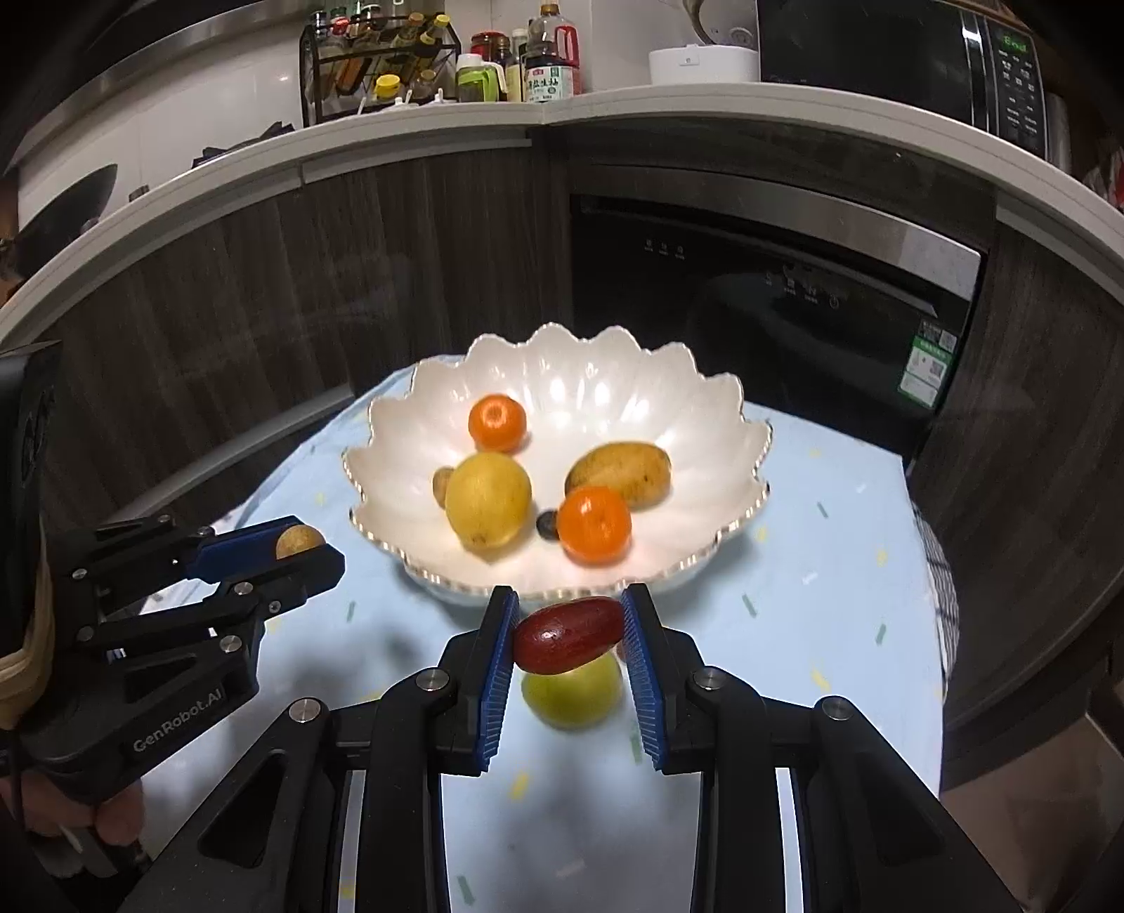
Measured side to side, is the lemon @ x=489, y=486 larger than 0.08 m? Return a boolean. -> False
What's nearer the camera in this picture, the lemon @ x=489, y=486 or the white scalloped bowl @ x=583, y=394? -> The lemon
